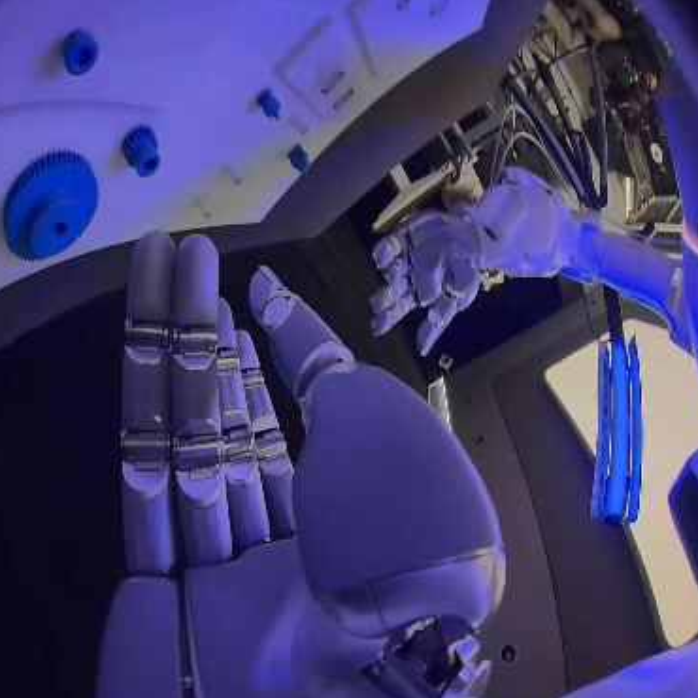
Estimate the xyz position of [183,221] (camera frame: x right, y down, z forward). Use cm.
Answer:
(-16.9, -11.4, 22.3)

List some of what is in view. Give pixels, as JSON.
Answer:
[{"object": "gear", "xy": [51, 206]}]

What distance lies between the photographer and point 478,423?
7.353 ft

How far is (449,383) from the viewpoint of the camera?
9.910 feet

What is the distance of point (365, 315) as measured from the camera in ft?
6.710

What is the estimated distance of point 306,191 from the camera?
42.1 cm

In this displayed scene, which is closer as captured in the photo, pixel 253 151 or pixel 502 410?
pixel 253 151

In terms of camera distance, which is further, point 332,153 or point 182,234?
point 332,153

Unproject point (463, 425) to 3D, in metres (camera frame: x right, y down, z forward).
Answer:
(1.136, 0.572, 2.349)

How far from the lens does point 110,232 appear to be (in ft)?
0.466

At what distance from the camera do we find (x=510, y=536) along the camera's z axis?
127.7 centimetres

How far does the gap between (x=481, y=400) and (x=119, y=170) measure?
2.840 metres

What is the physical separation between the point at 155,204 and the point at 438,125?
0.594m

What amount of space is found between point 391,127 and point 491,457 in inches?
82.24

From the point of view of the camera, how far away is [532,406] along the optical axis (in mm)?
1964

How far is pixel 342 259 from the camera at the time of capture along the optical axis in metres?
1.980

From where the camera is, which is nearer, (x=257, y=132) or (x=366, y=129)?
(x=257, y=132)

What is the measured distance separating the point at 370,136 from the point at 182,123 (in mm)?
326
